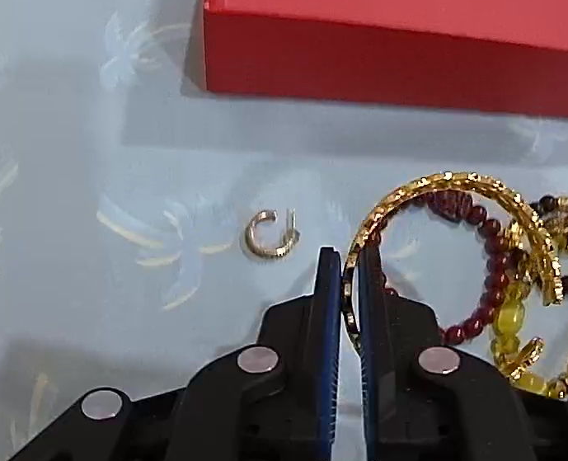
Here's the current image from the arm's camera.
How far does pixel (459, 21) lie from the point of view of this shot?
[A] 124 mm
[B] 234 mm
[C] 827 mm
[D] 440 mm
[B] 234 mm
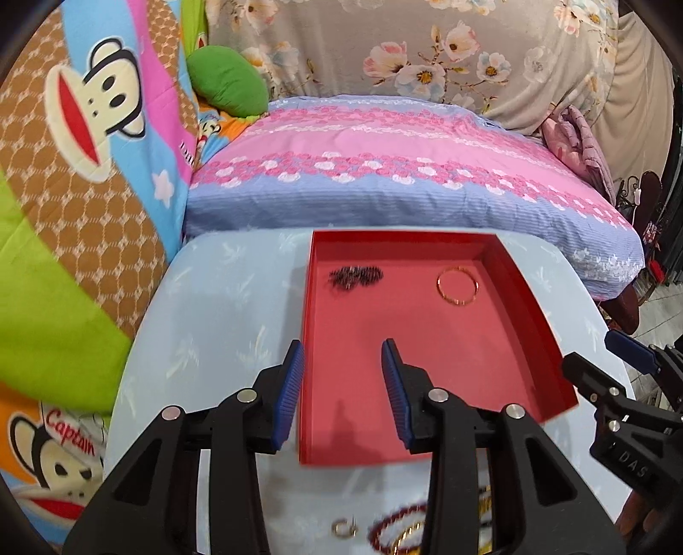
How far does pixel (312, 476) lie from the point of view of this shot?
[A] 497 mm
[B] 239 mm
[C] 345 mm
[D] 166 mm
[D] 166 mm
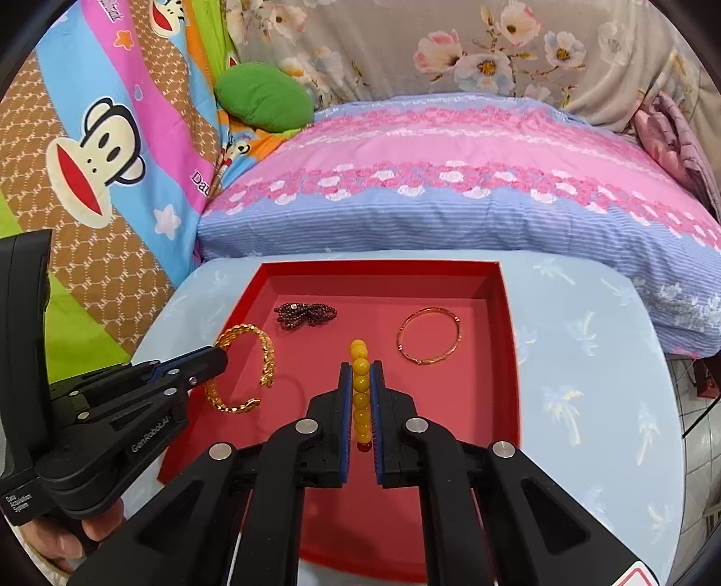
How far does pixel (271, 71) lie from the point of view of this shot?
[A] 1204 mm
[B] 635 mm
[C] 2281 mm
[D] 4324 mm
[B] 635 mm
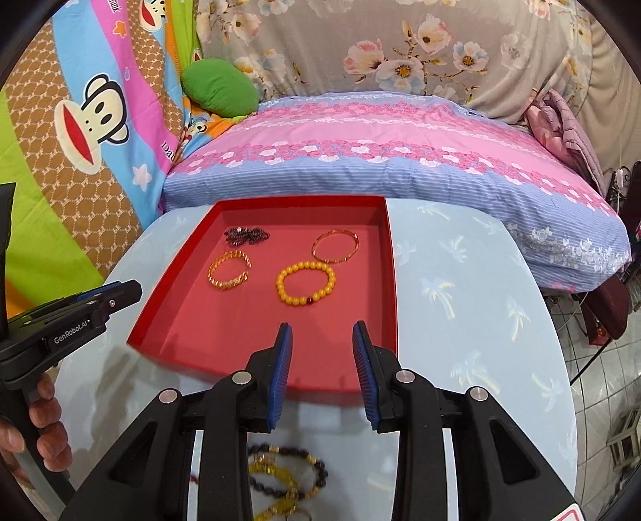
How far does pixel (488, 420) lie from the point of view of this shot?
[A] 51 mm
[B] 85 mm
[A] 51 mm
